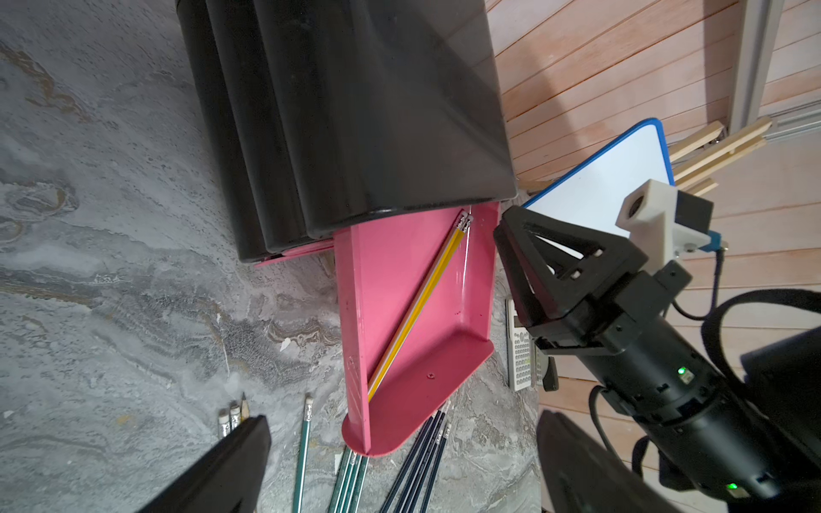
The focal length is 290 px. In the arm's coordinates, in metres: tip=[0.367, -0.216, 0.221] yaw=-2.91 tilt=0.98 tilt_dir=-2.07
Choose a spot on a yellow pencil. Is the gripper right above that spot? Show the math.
Yellow pencil: pixel (463, 221)
Going straight down, the gripper lands at: (226, 365)
Offset right in the picture: about 0.144 m
Offset up in the picture: about 0.117 m
Picture right, in the arm's axes = (cos(yaw), sin(yaw)) = (cos(-2.91), sin(-2.91)) = (-0.973, -0.230)
Picture up, in the arm's axes = (-sin(yaw), cos(yaw)) = (0.230, -0.973)
Move = offset right * picture right + offset up * picture up = 0.144 * (-0.973, -0.230) + 0.117 * (0.230, -0.973) = (-0.113, -0.147) m
Target = tip + move = (0.367, -0.216) + (-0.113, -0.147) = (0.254, -0.363) m
Distance to move = sqrt((-0.113)^2 + (-0.147)^2) = 0.185 m
Lined up (within 0.02 m)? 0.185 >= 0.02, so no
